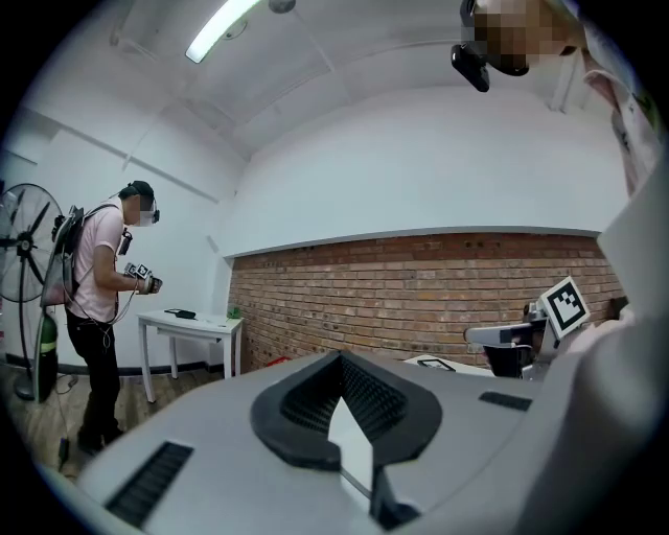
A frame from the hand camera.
- more distant of the point at (399, 317) / the point at (353, 265): The point at (353, 265)
- distance camera to the point at (341, 214): 101.6 cm
- the point at (416, 236) distance to camera: 90.1 cm
- depth reading for the point at (218, 186): 168.6 cm
- the point at (418, 230) distance from viewpoint: 79.2 cm
- direct distance the point at (353, 265)–the point at (416, 236): 44.4 cm
